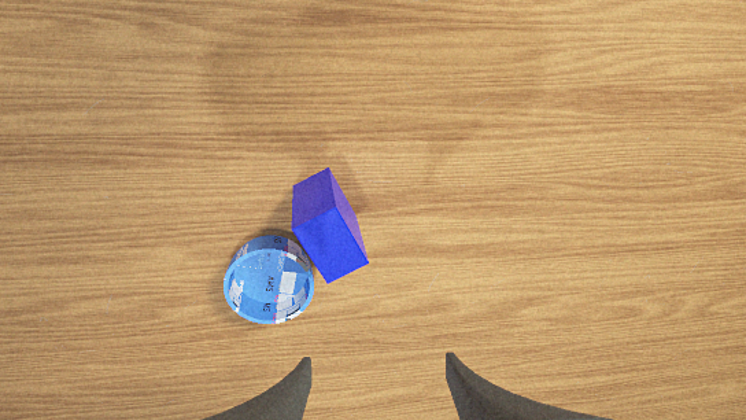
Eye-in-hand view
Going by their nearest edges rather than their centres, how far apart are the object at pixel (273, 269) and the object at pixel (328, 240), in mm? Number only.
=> 15
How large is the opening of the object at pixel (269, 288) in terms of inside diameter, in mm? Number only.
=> 50
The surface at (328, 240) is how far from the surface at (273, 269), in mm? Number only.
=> 84
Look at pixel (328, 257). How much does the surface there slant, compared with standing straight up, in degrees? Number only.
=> 90
